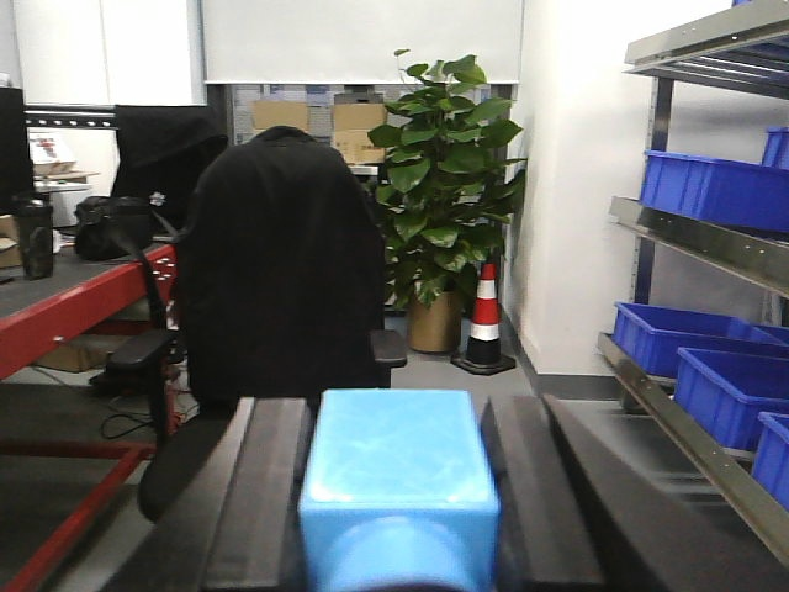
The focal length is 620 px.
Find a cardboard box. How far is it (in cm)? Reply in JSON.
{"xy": [269, 114], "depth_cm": 280.0}
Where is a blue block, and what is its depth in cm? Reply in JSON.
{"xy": [398, 505], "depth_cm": 8.1}
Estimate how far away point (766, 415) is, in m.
1.420
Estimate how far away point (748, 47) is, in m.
1.732
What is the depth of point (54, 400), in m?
2.497
